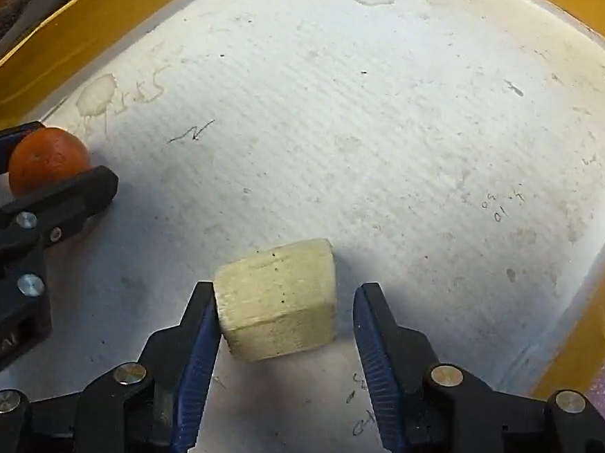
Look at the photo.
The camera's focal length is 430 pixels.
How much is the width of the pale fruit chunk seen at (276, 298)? 31 millimeters
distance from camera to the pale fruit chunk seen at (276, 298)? 106 millimeters
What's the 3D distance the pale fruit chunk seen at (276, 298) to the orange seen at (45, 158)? 100 millimeters
